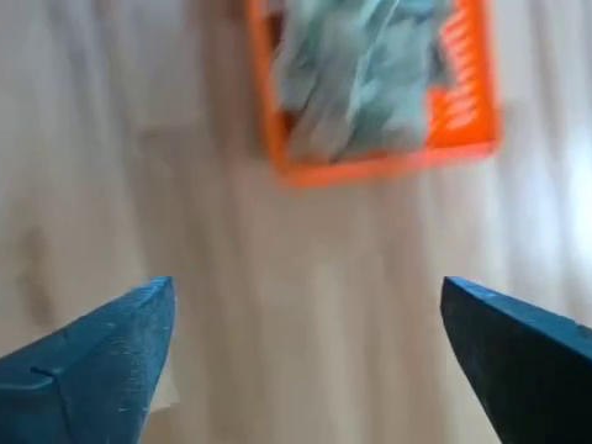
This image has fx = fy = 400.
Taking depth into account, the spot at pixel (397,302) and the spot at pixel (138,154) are 17cm apart.
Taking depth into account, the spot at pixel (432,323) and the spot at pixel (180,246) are 16cm apart.
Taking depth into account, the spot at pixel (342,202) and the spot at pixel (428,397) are 14cm apart.
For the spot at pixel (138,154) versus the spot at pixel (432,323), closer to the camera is the spot at pixel (138,154).
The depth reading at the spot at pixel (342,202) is 23cm.
